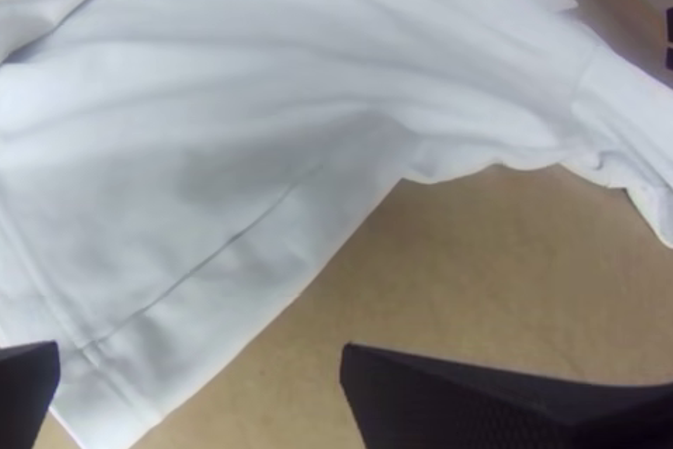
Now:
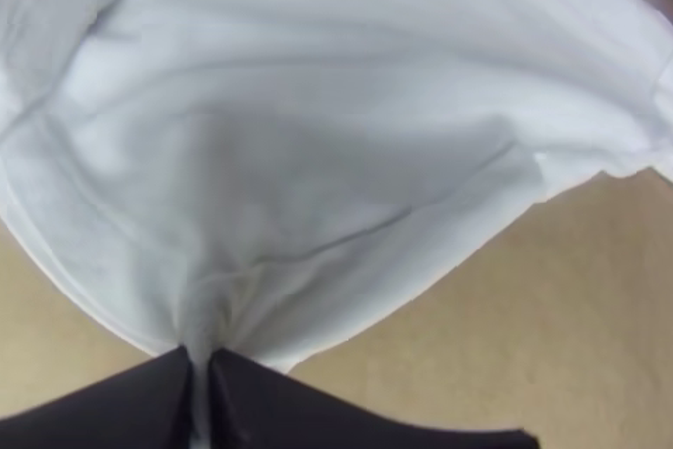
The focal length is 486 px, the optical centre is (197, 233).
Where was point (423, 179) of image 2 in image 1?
[303, 193]
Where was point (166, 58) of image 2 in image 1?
[70, 100]
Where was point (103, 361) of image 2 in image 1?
hidden
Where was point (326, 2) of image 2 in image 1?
[222, 40]
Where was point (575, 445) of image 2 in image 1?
hidden
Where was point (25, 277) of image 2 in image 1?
out of view
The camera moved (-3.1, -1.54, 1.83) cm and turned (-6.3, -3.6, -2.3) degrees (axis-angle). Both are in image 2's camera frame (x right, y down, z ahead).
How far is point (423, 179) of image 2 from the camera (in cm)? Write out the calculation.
Same point in image 1: (303, 193)
Lens distortion: too large to triangulate
Estimated depth ≈ 17.6 cm
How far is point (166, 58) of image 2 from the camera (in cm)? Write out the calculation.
Same point in image 1: (70, 100)
Lens distortion: too large to triangulate
Estimated depth ≈ 19.8 cm
